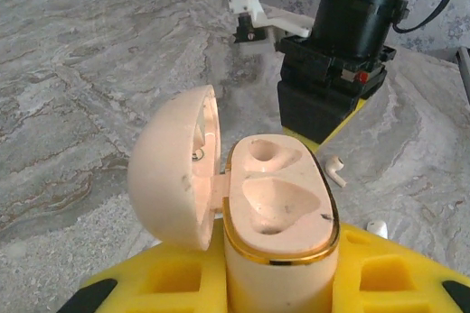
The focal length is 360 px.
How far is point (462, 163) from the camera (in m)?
0.393
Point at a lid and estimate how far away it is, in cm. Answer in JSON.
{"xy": [174, 160], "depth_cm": 6.4}
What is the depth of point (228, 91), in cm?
40.4
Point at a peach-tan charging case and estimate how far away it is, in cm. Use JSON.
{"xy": [271, 194], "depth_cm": 7.1}
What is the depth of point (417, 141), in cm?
40.7
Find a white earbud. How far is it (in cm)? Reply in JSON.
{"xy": [333, 164], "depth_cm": 34.8}
